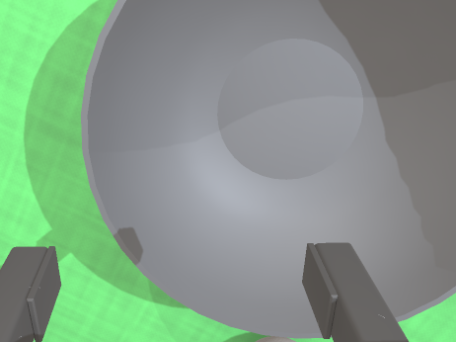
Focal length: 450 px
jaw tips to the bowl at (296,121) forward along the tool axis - 147 millimeters
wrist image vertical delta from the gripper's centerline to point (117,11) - up 53 millimeters
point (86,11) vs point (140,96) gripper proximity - point (140,96)
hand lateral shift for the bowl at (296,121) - right 67 millimeters
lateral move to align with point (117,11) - left 25 millimeters
